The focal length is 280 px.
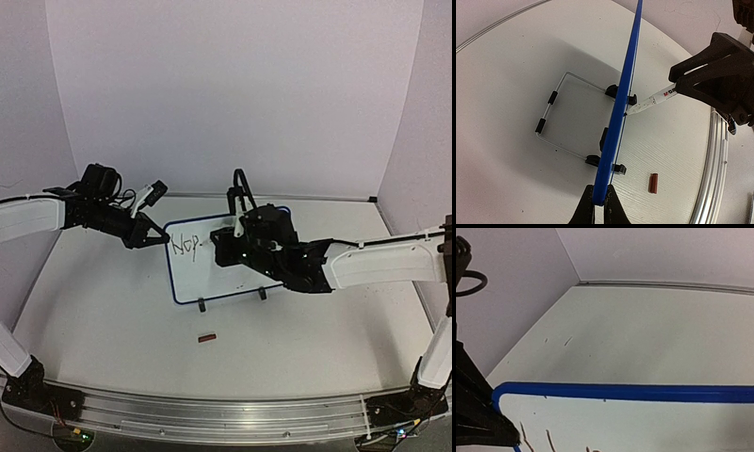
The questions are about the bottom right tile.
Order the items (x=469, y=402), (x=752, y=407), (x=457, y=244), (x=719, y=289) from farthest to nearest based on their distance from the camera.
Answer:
(x=719, y=289)
(x=469, y=402)
(x=457, y=244)
(x=752, y=407)

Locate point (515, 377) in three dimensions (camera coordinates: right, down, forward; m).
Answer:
(-0.180, 0.072, 0.543)

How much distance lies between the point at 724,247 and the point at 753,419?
47.0cm

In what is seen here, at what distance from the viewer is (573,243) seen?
710mm

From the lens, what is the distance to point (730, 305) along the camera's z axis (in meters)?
0.463

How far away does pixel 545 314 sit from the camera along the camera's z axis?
69.0 centimetres

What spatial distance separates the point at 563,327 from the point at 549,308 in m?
0.148

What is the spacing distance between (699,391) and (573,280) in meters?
0.725

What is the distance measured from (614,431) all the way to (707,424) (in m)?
0.045

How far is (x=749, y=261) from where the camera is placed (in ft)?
1.526

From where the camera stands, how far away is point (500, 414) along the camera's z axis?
0.164 m

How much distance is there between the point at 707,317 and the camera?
1.507 feet

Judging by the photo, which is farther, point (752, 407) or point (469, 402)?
point (469, 402)

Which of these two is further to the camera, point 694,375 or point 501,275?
point 501,275

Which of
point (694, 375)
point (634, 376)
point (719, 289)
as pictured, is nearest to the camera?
point (694, 375)

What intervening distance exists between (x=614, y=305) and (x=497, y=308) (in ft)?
0.885

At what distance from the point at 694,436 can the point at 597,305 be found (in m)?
0.543

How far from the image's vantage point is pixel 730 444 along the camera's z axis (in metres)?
0.101

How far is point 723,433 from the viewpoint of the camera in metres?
0.100

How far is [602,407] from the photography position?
0.407ft

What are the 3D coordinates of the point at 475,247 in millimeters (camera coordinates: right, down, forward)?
(-284, -207, 554)

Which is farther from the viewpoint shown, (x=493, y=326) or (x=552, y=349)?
(x=493, y=326)

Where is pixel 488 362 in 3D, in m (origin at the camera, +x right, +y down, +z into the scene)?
(-0.272, 0.048, 0.619)
